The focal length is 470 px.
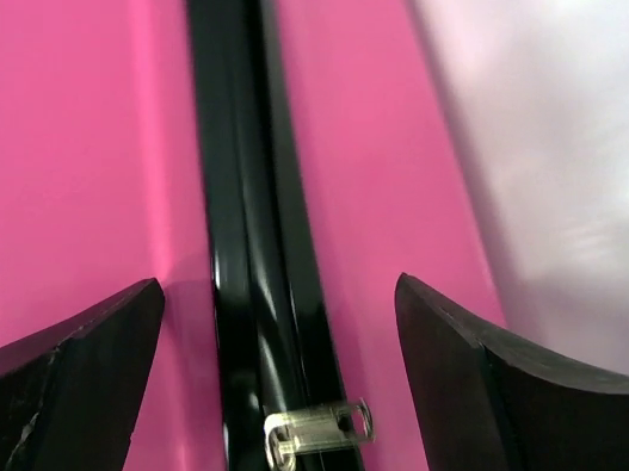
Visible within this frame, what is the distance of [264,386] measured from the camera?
5.63 inches

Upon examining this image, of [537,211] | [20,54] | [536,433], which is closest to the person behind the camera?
[536,433]

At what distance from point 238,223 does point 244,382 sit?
0.164 ft

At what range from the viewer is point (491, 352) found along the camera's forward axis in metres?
0.09

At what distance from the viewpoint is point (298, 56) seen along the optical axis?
18.2 centimetres

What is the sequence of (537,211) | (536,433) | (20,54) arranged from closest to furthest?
(536,433)
(20,54)
(537,211)

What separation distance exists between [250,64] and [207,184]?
0.159ft

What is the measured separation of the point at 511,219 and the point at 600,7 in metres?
0.09

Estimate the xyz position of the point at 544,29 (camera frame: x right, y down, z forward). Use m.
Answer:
(0.093, -0.084, 0.192)

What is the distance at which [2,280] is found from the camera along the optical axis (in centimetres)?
13.2

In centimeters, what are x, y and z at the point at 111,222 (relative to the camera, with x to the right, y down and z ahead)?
(-6.4, -0.4, 14.7)

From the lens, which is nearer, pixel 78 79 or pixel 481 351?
pixel 481 351

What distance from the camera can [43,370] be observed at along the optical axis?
80mm

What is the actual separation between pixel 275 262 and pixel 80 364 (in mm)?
73

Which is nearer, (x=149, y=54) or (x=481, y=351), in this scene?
(x=481, y=351)

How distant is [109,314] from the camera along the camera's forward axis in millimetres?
109

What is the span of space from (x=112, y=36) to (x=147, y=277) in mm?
86

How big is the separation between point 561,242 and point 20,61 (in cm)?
20.9

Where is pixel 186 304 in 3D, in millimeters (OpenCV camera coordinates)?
(-40, 22, 148)

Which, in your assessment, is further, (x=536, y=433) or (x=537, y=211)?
(x=537, y=211)

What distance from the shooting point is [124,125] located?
15.5 cm

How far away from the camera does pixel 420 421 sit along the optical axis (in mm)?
125

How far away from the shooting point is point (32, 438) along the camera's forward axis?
0.247 ft
